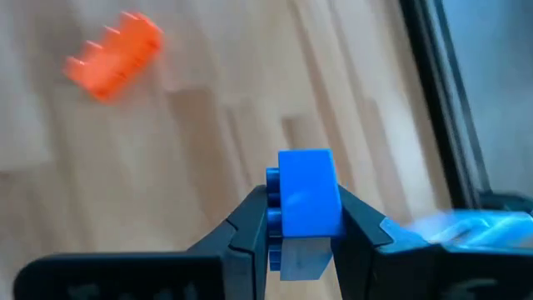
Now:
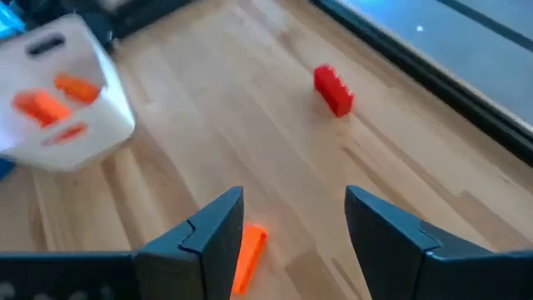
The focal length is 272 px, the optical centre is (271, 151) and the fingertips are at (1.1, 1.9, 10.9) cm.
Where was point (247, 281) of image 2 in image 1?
[113, 86]
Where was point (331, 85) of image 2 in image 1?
out of view
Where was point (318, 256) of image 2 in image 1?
[213, 99]
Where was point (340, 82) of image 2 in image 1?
out of view
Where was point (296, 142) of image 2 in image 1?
out of view
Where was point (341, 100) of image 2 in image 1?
out of view
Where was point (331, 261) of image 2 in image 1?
[225, 111]
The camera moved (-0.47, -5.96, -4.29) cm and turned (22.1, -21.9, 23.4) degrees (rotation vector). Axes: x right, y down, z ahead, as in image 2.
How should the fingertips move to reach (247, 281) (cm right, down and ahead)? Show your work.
In image 1: (113, 86)
Lens distortion: small
With the camera's turn undone = (113, 86) rotated by (-22.1, 21.9, -23.4) degrees = (238, 233)
Disparity in y = 233 - 281 = -48 px
Pixels from centre = 233 - 151 = 82 px
Depth = (focal length * move down - pixels from centre * move ahead) / disparity = (272 * (-5.96) - 82 * (-4.29)) / (-48) = (-1621.12 - (-351.78)) / (-48) = -1269.34 / (-48) = 26.4 cm
Right of the camera = (x - centre x) * depth / focal length = (247 - 271) * 26.4 / 272 = -2.3 cm
Down from the camera = (y - centre y) * depth / focal length = (281 - 151) * 26.4 / 272 = 12.6 cm
From the fingertips = (right, down, depth) - fingertips = (-2.3, 12.6, 26.4) - (1.1, 1.9, 10.9) = (-3.4, 10.7, 15.5) cm
Between the fingers? no
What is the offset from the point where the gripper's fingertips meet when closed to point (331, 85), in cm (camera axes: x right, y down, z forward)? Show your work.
In image 1: out of view, so can't triangulate
Estimated depth ~ 34.5 cm
Right of the camera = (x - centre x) * depth / focal length = (331 - 271) * 34.5 / 272 = 7.6 cm
Down from the camera = (y - centre y) * depth / focal length = (85 - 151) * 34.5 / 272 = -8.4 cm
From the fingertips = (right, down, depth) - fingertips = (7.6, -8.4, 34.5) - (1.1, 1.9, 10.9) = (6.5, -10.3, 23.6) cm
Between the fingers? no
